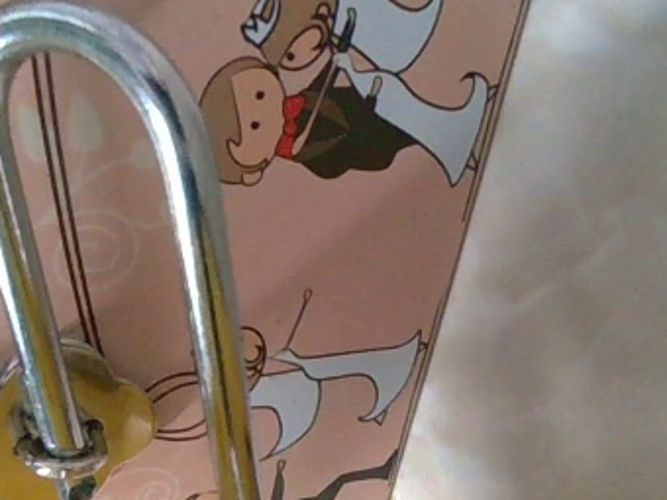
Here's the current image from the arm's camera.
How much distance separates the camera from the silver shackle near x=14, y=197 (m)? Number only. 0.084
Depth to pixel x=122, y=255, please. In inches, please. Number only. 4.1
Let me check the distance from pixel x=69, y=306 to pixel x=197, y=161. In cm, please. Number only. 4.7
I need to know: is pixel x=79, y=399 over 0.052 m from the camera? yes
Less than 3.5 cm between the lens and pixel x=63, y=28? no
